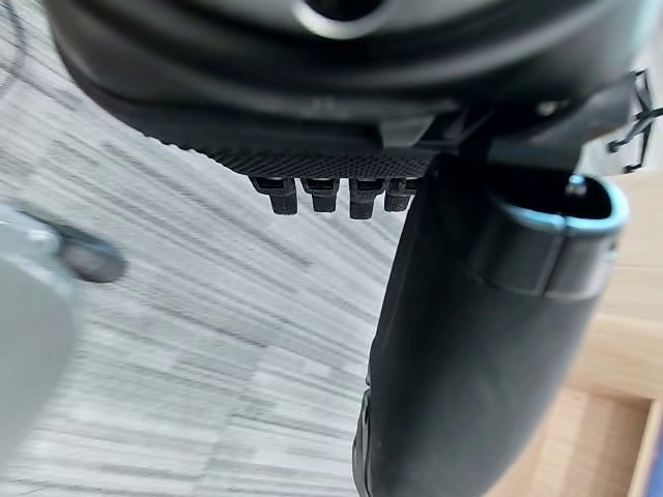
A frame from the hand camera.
**Question:** The spot at (204, 332) is how far from the camera?
**Answer:** 59.4 centimetres

**Question:** How far from the spot at (159, 189) is the spot at (237, 286)?
**Answer:** 22.0 centimetres

**Question:** What depth does the camera see the spot at (340, 309) at?
**Answer:** 76.7 centimetres

**Question:** Find which of the spot at (362, 89) and the spot at (25, 154) lies farther from the camera.
**Answer:** the spot at (25, 154)

**Question:** From where this photo was taken, how far away is the spot at (177, 60)?
**Answer:** 4.2 centimetres

**Question:** Need to know how much deeper the spot at (237, 286) is than the spot at (159, 189).
**Answer:** 8.8 centimetres

